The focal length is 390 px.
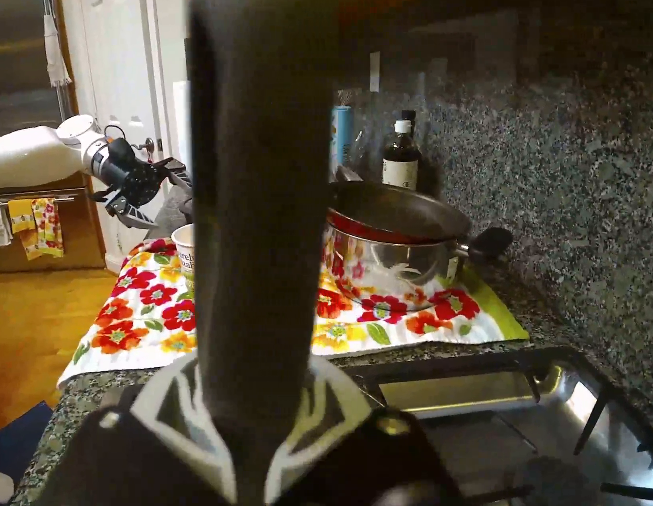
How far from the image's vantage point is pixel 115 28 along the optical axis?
1.54 meters

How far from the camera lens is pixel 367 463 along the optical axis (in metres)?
0.07

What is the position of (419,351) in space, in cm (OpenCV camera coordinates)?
(10.8, 11.3, 46.3)

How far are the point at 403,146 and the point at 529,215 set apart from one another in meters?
0.30

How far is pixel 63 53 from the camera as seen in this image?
180.0 cm

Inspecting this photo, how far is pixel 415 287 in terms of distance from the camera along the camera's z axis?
20.39 inches

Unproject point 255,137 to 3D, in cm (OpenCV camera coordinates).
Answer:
(-1.1, -1.9, 6.1)

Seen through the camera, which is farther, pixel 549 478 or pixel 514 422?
pixel 514 422

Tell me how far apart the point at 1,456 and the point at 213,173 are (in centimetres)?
168.2

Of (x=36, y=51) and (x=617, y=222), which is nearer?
(x=617, y=222)

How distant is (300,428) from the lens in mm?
81

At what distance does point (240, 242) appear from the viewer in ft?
0.22

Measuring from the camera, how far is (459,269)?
1.946 ft

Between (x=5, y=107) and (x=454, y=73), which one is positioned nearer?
(x=454, y=73)

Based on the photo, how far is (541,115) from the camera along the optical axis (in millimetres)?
532

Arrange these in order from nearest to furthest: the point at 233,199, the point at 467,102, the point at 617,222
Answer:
the point at 233,199 → the point at 617,222 → the point at 467,102

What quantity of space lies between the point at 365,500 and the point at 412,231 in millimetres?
535

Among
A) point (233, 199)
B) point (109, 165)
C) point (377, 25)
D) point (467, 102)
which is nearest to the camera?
point (233, 199)

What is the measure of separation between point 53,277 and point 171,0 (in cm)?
191.0

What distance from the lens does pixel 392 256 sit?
493 millimetres

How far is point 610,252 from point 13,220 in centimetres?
278.4

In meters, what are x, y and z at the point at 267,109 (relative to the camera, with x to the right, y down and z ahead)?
(-0.009, -0.023, 0.059)

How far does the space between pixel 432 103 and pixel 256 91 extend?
856 millimetres
